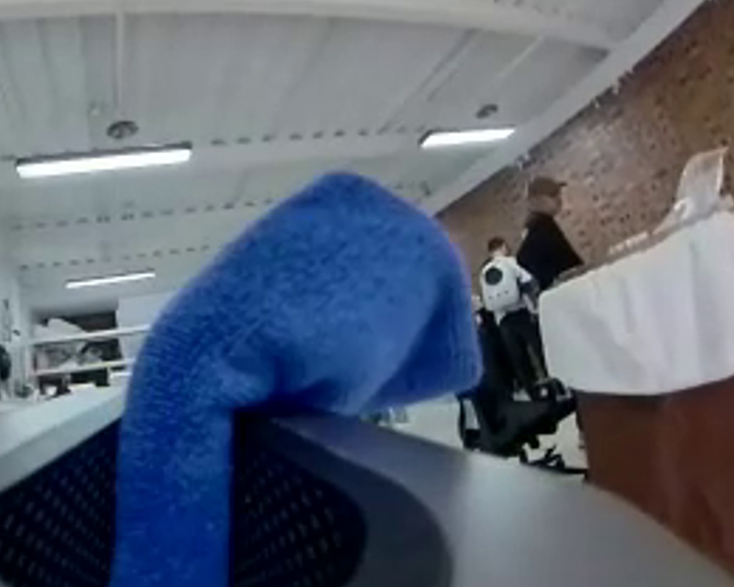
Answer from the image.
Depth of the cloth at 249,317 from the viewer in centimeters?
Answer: About 8.3 centimeters.
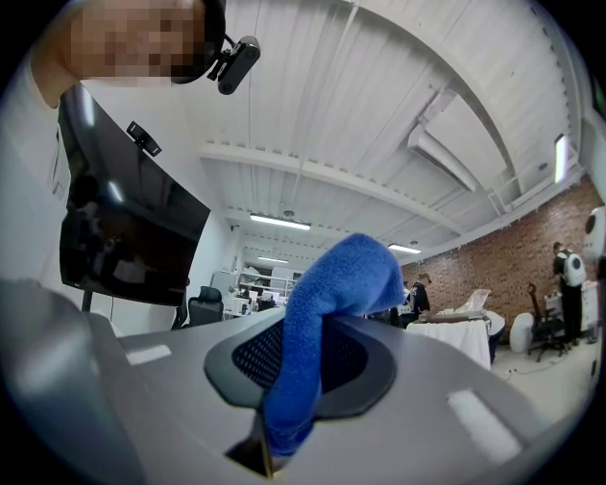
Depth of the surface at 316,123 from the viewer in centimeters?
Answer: About 131.8 centimeters.
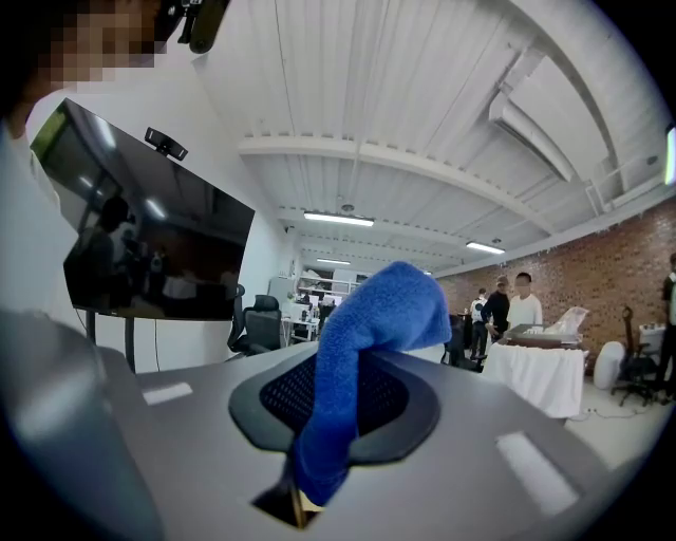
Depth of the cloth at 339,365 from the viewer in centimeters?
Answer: About 8.1 centimeters.
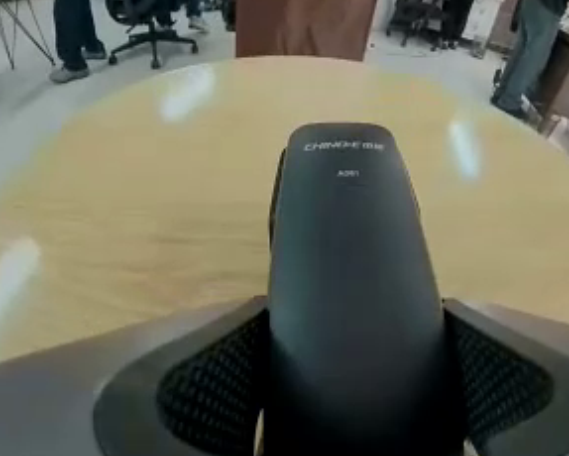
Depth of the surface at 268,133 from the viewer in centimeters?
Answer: About 28.0 centimeters.
